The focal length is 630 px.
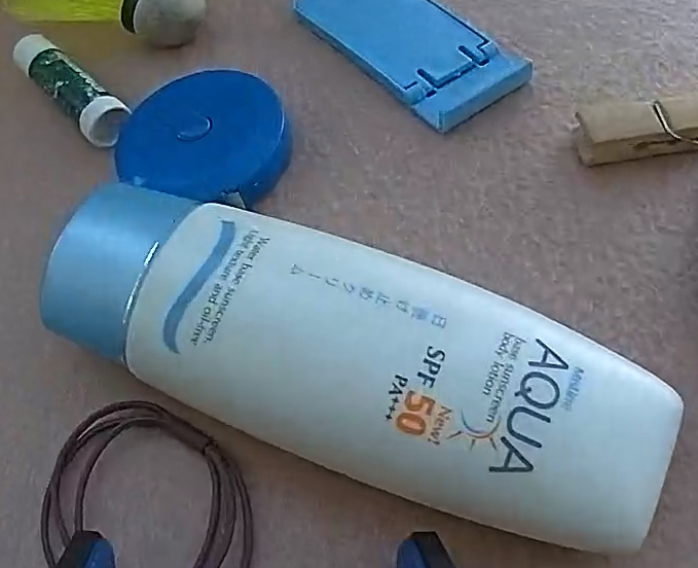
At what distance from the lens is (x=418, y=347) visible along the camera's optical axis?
11.8 centimetres

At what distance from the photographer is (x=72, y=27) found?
0.23 metres

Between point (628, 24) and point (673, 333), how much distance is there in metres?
0.11

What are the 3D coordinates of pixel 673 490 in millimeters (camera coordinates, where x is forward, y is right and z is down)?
(124, 75, 42)

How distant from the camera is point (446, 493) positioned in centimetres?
11.3

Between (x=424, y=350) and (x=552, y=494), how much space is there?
0.04 m

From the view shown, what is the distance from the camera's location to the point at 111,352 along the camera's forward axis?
0.439ft

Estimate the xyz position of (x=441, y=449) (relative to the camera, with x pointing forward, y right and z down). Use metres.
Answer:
(0.112, 0.017, 0.029)

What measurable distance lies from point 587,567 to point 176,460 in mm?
97

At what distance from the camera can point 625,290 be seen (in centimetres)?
14.7

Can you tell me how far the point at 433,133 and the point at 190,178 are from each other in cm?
6.7

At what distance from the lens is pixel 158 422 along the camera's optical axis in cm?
14.3

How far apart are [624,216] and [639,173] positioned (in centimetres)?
1.6

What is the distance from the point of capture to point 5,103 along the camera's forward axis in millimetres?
210

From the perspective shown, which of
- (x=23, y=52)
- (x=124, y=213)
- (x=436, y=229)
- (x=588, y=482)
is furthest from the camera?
(x=23, y=52)

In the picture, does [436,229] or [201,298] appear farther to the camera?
[436,229]

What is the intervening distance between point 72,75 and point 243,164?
0.08m

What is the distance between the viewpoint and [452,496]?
0.371 feet

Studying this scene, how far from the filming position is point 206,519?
0.13m

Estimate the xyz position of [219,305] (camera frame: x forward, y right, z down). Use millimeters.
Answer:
(125, -26, 4)

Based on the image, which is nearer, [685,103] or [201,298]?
[201,298]

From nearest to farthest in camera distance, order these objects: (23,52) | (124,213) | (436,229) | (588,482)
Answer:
(588,482)
(124,213)
(436,229)
(23,52)

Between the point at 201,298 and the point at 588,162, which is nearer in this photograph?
the point at 201,298
